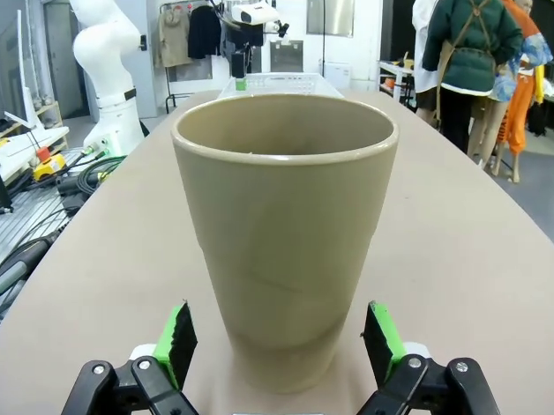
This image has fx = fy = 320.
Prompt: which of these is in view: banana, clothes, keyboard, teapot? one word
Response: Clothes

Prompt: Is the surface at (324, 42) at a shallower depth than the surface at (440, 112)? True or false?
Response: false

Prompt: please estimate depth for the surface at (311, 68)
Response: 373 centimeters

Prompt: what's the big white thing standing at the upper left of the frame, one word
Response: Robot

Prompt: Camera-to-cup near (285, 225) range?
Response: 10 centimeters

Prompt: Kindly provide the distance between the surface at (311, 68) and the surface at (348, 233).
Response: 404 centimeters

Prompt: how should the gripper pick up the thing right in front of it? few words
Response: Grip gently around the sides, keep upright

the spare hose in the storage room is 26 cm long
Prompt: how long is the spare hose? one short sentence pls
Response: The spare hose is 26 cm long.

